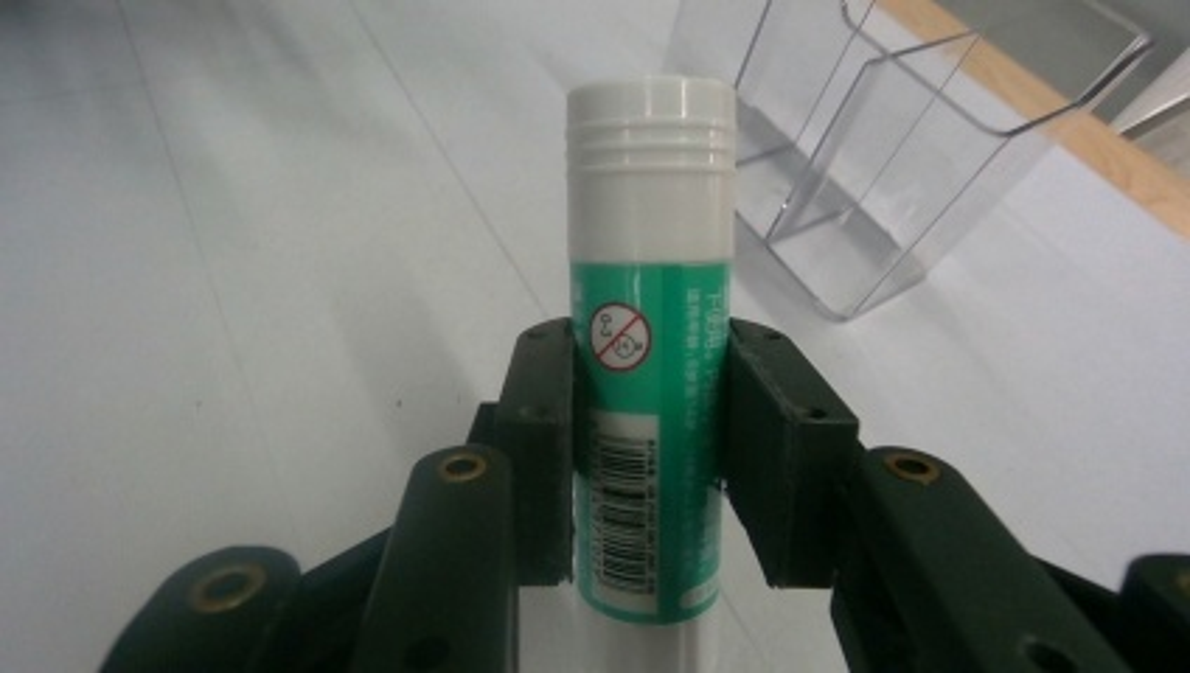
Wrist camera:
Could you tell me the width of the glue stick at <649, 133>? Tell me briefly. Approximately 2.1 cm.
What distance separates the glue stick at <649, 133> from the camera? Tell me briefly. 8.5 cm.
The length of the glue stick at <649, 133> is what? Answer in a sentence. It's 8.7 cm long.
